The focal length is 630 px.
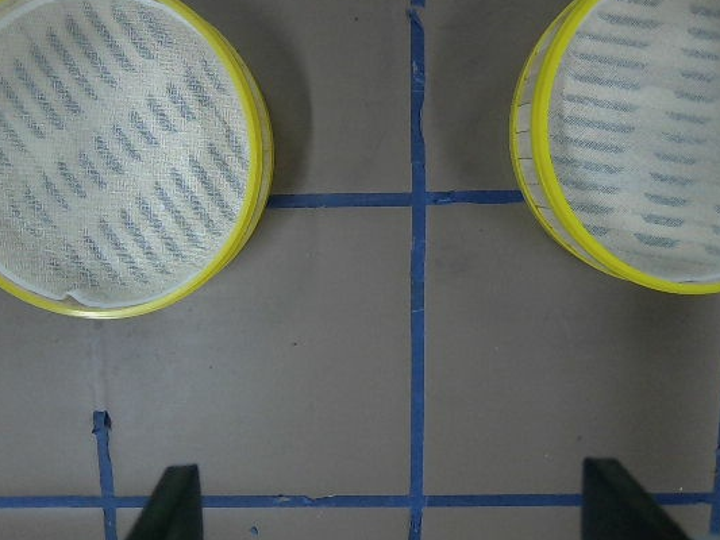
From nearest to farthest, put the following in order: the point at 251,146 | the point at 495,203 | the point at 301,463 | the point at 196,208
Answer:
the point at 251,146 < the point at 196,208 < the point at 495,203 < the point at 301,463

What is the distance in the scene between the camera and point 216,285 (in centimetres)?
47.1

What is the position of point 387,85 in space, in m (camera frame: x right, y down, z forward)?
(0.019, -0.132, 0.446)

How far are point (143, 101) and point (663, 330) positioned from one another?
411 millimetres

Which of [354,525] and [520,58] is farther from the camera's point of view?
[354,525]

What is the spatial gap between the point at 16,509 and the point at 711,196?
57.9 cm

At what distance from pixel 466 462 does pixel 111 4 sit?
0.416m

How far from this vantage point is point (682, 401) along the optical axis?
49.2 centimetres

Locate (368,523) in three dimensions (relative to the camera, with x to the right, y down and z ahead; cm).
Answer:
(0.6, 20.2, 50.8)

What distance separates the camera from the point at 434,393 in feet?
1.604

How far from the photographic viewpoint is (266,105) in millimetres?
446

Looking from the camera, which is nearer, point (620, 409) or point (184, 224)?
point (184, 224)

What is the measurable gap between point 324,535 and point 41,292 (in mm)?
287

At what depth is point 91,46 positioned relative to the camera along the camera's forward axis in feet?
1.316

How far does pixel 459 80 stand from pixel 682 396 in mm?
295

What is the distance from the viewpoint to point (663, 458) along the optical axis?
50.1 centimetres

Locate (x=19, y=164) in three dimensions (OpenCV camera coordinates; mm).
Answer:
(-229, -71, 414)

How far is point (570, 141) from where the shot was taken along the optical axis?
0.430 metres

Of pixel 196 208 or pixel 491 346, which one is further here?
pixel 491 346

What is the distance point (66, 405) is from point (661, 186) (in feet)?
1.540

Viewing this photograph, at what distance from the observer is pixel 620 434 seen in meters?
0.497

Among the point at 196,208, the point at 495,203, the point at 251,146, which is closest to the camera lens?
the point at 251,146

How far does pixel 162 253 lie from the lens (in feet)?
1.416
